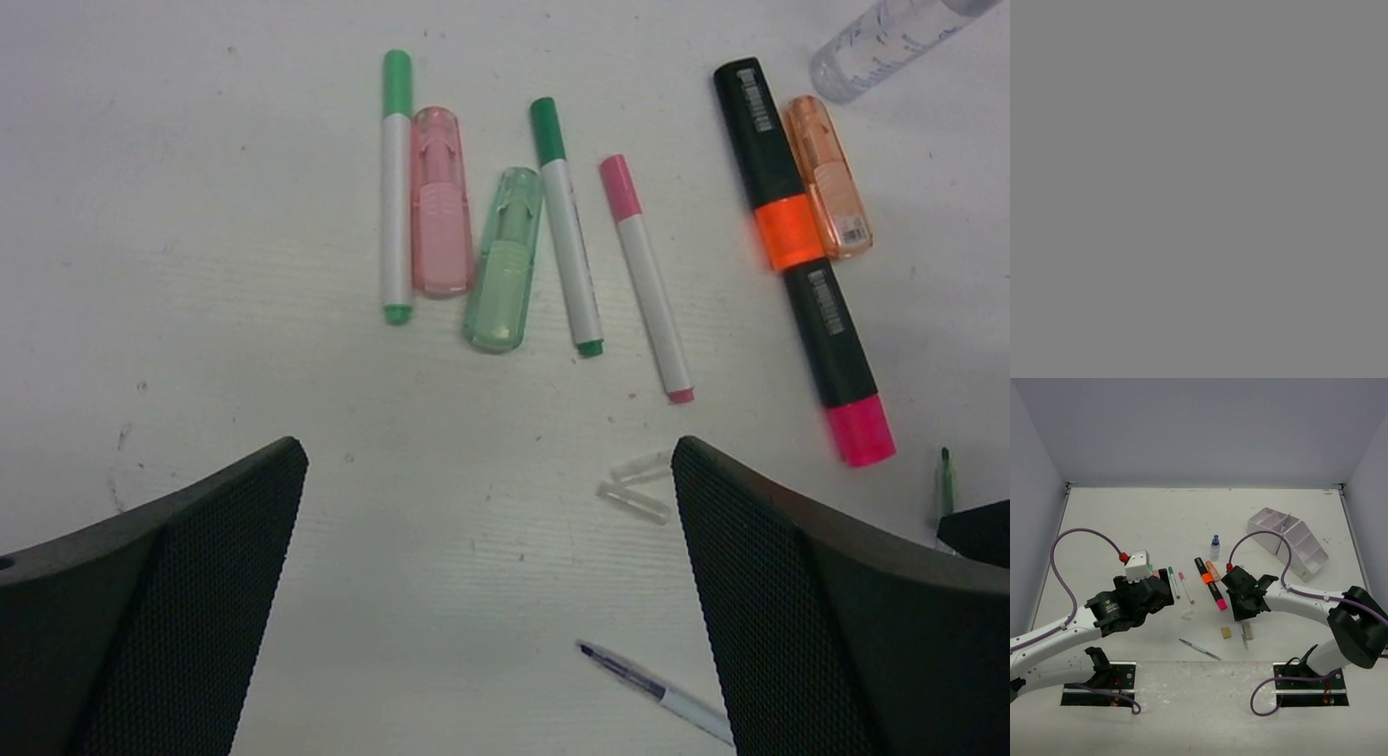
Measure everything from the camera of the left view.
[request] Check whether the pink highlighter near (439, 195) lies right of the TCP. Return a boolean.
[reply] False
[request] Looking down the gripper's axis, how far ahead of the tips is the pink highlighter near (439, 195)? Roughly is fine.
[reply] Along the tool axis, the pink highlighter near (439, 195) sits beyond the tool tip by 16 cm.
